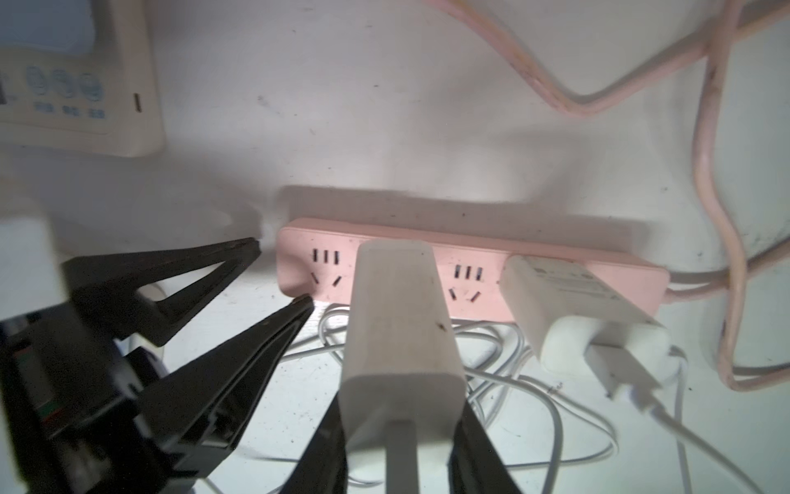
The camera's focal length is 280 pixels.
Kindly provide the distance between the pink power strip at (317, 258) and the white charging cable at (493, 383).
It comes to 16.5 cm.

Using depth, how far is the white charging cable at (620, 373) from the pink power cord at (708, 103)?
I get 15.7 cm.

